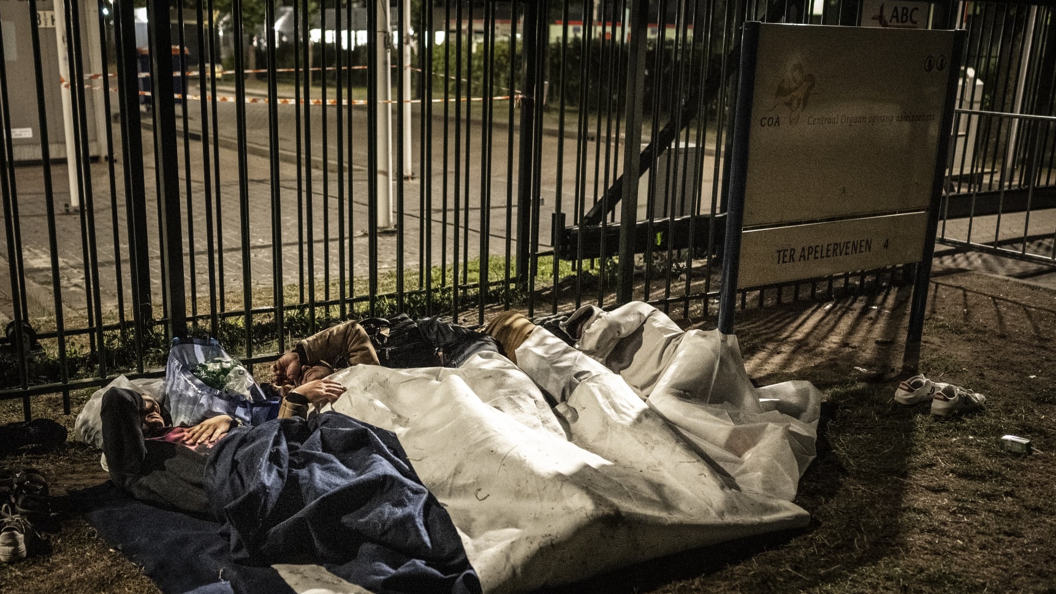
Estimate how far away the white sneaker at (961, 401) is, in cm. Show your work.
Edges: (932, 398), (985, 404)
Actual span across the line of sight ~ 27.4 cm
Span in the image = sqrt((985 - 932)**2 + (404 - 398)**2) = 53 px
Focal length ~ 1020 px
Depth = focal length * actual span / span in the image = 1020 * 27.4 / 53 = 527.3 cm
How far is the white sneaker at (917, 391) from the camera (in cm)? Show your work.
Edges: (893, 399), (947, 384)
Actual span across the line of sight ~ 29.5 cm
Span in the image = sqrt((947 - 893)**2 + (399 - 384)**2) = 56 px
Depth = focal length * actual span / span in the image = 1020 * 29.5 / 56 = 537.3 cm
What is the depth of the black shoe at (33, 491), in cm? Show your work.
Edges: (33, 468), (33, 521)
Actual span across the line of sight ~ 20.9 cm
Span in the image = 521 - 468 = 53 px
Depth = focal length * actual span / span in the image = 1020 * 20.9 / 53 = 402.2 cm
